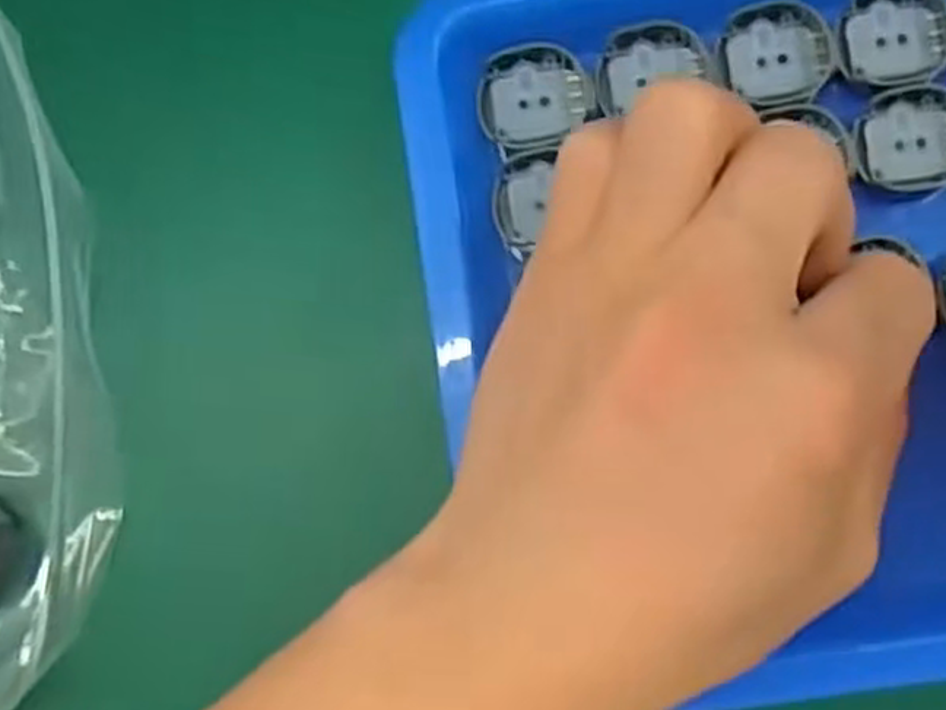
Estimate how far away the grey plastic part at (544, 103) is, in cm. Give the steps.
Opposite edges: (480, 105), (595, 105)
Real size ≈ 2.9 cm
Size in the image = 595 - 480 = 115 px
Focal length ≈ 1060 px
Depth = focal length · real size / size in the image = 1060 · 2.9 / 115 = 26.7 cm
